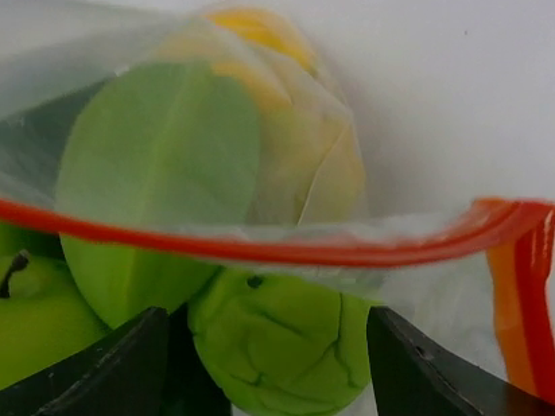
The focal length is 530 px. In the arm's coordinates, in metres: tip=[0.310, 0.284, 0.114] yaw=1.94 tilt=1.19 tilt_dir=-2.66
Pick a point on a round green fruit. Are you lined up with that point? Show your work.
Round green fruit: at (278, 338)
Where the gripper would land if lowered vertically: (281, 328)
Error right in the picture: about -0.001 m
Error up in the picture: about -0.004 m
Picture right, in the arm's axes = (cos(yaw), sin(yaw)) = (cos(1.94), sin(1.94)) = (-0.361, 0.933)
Picture up, in the arm's axes = (-sin(yaw), cos(yaw)) = (-0.933, -0.361)
Move = error right * picture right + error up * picture up = -0.001 * (-0.361, 0.933) + (-0.004) * (-0.933, -0.361) = (0.004, 0.001) m
New position = tip + move = (0.310, 0.284) + (0.004, 0.001) = (0.314, 0.285) m
Length of the move = sqrt(0.004^2 + 0.001^2) = 0.004 m
Lined up (within 0.02 m)? 0.004 < 0.02, so yes
